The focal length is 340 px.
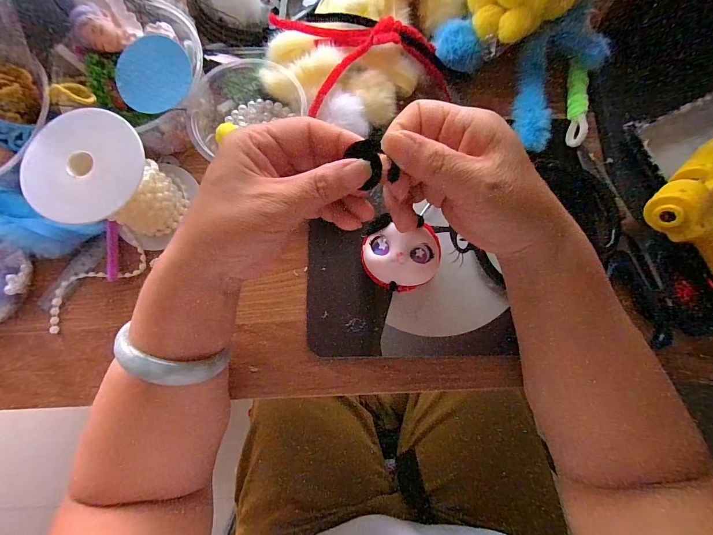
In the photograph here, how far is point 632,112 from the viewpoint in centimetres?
29.6

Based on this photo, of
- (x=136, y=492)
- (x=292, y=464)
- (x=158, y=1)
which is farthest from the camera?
(x=292, y=464)

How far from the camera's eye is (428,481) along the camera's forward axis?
0.44m

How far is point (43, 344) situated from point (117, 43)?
0.829ft

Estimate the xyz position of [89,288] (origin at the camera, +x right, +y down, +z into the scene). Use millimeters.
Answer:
(-231, 18, 291)

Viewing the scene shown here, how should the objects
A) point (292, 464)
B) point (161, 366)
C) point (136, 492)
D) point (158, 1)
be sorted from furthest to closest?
point (292, 464), point (158, 1), point (136, 492), point (161, 366)

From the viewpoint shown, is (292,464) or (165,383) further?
(292,464)

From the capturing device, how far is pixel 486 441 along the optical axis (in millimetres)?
413

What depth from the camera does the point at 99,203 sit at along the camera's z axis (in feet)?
0.72

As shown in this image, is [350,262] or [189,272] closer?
[189,272]

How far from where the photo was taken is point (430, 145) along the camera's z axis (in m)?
0.18

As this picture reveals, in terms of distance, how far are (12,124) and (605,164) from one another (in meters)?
0.49

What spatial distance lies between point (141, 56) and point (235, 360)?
246mm

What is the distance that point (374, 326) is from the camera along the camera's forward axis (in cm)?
28.0

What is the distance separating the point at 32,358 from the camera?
0.28m

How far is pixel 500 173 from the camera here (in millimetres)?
177

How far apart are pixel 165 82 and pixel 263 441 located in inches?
17.11

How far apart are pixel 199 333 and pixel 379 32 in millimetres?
274

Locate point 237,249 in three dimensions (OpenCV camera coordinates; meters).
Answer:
(-0.066, -0.010, 0.187)

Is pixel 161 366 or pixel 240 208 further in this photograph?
pixel 161 366

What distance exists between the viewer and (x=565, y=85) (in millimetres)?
306

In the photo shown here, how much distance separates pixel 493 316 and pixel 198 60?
0.31 metres

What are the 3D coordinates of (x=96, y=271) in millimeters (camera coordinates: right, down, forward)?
(-226, 4, 292)
